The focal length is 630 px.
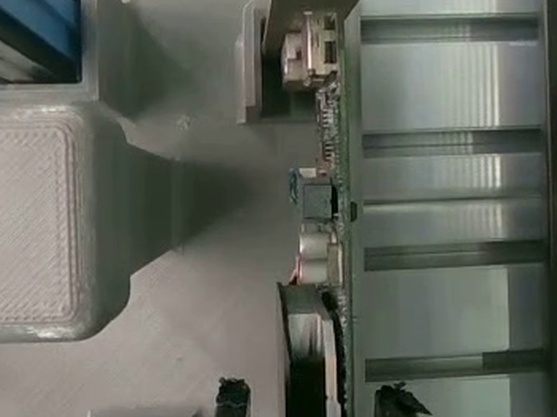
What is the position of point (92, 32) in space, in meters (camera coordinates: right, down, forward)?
(-0.050, -0.048, 0.170)

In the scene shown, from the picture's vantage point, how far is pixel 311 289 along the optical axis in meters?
0.147

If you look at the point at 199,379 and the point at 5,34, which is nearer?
the point at 5,34

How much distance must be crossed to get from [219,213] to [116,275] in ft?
0.441

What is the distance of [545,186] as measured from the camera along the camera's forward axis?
210mm

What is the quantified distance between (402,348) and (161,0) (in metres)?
0.146

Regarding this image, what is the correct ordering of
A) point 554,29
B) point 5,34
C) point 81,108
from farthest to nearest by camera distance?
1. point 554,29
2. point 5,34
3. point 81,108

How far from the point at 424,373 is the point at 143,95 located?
0.452 ft

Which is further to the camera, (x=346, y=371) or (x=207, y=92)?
(x=207, y=92)

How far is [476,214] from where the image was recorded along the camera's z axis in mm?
221

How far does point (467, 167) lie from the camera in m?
0.220

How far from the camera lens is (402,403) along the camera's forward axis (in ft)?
0.456

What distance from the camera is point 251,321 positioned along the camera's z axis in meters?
0.215

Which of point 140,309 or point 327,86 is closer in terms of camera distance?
point 327,86

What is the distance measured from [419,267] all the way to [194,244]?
7.9cm

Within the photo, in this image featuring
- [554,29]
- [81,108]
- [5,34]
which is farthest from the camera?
[554,29]

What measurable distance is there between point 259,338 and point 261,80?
89 millimetres

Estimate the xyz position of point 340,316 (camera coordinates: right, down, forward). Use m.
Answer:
(0.014, 0.024, 0.139)

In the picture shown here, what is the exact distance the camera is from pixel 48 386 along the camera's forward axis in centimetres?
21.2

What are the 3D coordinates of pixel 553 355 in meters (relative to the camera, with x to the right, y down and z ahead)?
(0.093, 0.050, 0.209)

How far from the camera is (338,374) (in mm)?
137

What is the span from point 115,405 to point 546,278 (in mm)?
154

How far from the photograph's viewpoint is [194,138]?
212mm
